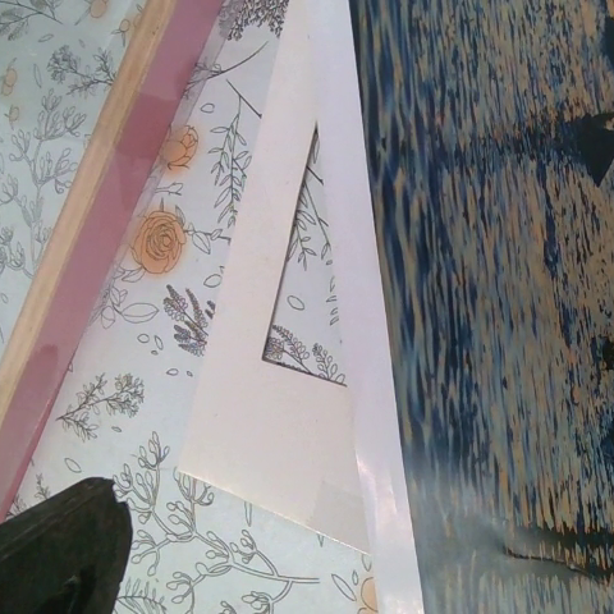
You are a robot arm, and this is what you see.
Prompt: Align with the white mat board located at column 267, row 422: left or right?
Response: Should be left.

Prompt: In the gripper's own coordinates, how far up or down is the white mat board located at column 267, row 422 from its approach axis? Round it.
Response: You'd move 5 cm down.

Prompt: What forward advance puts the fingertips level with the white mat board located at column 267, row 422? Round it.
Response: About 9 cm.

